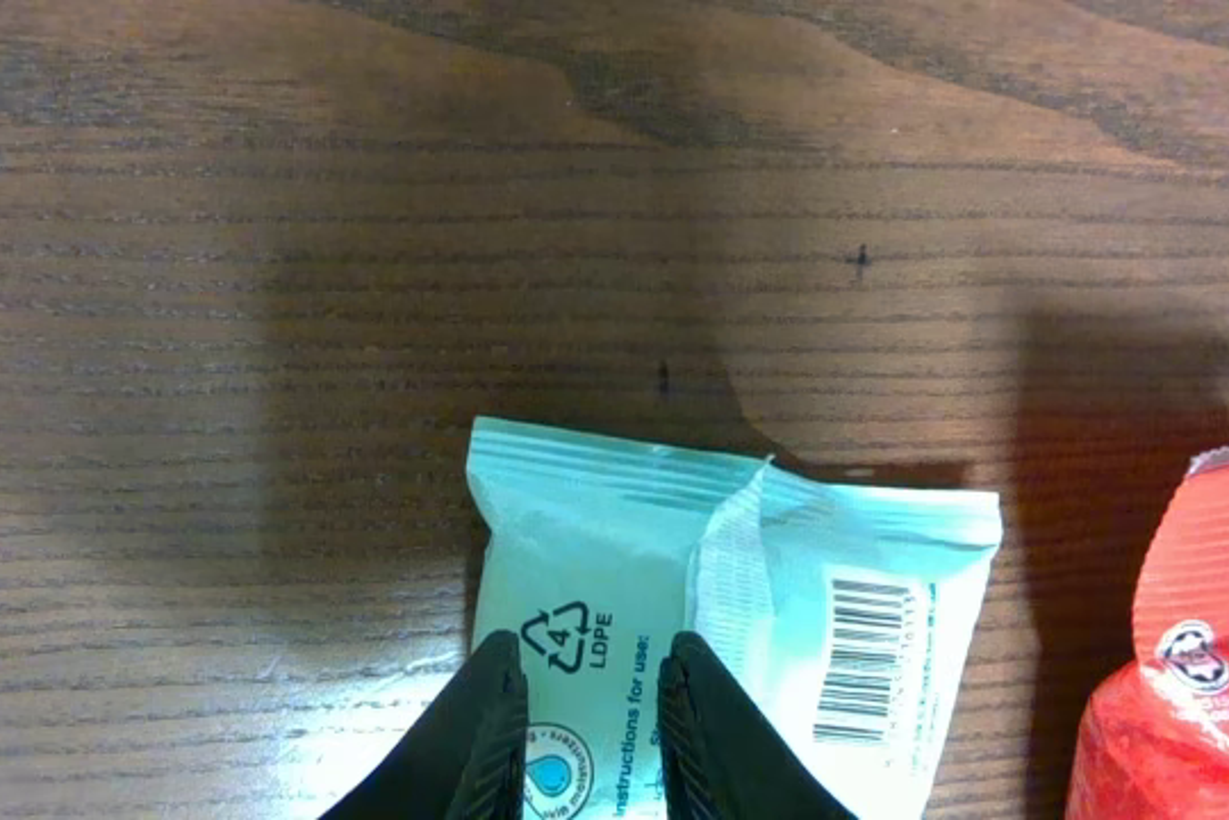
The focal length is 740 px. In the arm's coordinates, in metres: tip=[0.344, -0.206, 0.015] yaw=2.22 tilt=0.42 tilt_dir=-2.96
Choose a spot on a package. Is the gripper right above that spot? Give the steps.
Package: pixel (658, 538)
Where the gripper would land: (574, 662)
Offset right in the image ≈ 0.014 m
Offset up in the image ≈ 0.015 m
Image right, in the arm's axes = (cos(yaw), sin(yaw)) = (cos(2.22), sin(2.22)) = (-0.605, 0.797)
Image up, in the arm's axes = (-sin(yaw), cos(yaw)) = (-0.797, -0.605)
Move = offset right * image right + offset up * image up = 0.014 * (-0.605, 0.797) + 0.015 * (-0.797, -0.605) = (-0.020, 0.002) m
Target = tip + move = (0.344, -0.206) + (-0.020, 0.002) = (0.324, -0.204) m
Distance to move = sqrt((-0.020)^2 + 0.002^2) = 0.02010 m
Lined up (within 0.02 m)? 0.02010 >= 0.02, so no
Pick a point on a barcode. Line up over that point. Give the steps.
Barcode: pixel (870, 607)
Where the gripper would land: (574, 662)
Offset right in the image ≈ 0.045 m
Offset up in the image ≈ 0.003 m
Image right, in the arm's axes = (cos(yaw), sin(yaw)) = (cos(2.22), sin(2.22)) = (-0.605, 0.797)
Image up, in the arm's axes = (-sin(yaw), cos(yaw)) = (-0.797, -0.605)
Move = offset right * image right + offset up * image up = 0.045 * (-0.605, 0.797) + 0.003 * (-0.797, -0.605) = (-0.030, 0.034) m
Target = tip + move = (0.344, -0.206) + (-0.030, 0.034) = (0.314, -0.172) m
Distance to move = sqrt((-0.030)^2 + 0.034^2) = 0.045 m
Lined up to begin with (within 0.02 m)? 0.045 >= 0.02, so no
